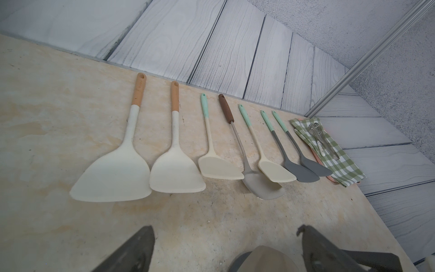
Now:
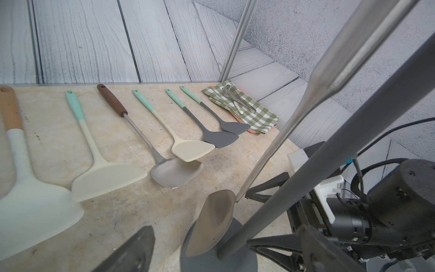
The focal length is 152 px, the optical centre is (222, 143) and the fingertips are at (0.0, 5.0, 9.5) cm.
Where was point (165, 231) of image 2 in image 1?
[241, 229]
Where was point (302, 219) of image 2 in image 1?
out of view
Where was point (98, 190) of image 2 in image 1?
[213, 174]
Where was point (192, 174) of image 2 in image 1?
[272, 193]
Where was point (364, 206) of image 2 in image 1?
out of view
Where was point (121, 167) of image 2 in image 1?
[225, 163]
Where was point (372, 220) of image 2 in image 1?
out of view
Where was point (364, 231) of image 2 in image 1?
out of view
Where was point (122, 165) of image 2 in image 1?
[225, 161]
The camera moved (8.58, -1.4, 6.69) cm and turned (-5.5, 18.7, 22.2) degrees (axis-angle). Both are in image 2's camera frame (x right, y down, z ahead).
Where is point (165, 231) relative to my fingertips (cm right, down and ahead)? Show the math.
Match in image 1: (241, 229)
Lens distortion: small
With the camera's turn undone = (241, 229) rotated by (5.5, -18.7, -22.2) degrees = (219, 206)
Parallax in x = 219 - 165 = 54 px
Pixels from centre = 219 - 222 = -3 px
Depth = (focal length * move right - pixels from centre * move ahead) / parallax = (152 * 8.58 - (-3) * 6.69) / 54 = (1304.16 - (-20.07)) / 54 = 1324.23 / 54 = 24.5 cm
Right of the camera: about -9.2 cm
Down from the camera: about 13.3 cm
From the fingertips = (right, down, depth) - fingertips = (-9.2, 13.3, 24.5) - (0.0, 5.0, 9.5) = (-9.2, 8.3, 15.0) cm
Is that point where the fingertips would close? no
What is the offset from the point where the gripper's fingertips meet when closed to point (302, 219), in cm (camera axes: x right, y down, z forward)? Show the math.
Match in image 1: out of view, so can't triangulate
Estimated depth: about 20.1 cm
Right of the camera: about 10.5 cm
Down from the camera: about 9.3 cm
From the fingertips = (right, down, depth) - fingertips = (10.5, 9.3, 20.1) - (0.0, 5.0, 9.5) = (10.5, 4.3, 10.6) cm
Is that point where the fingertips would close? no
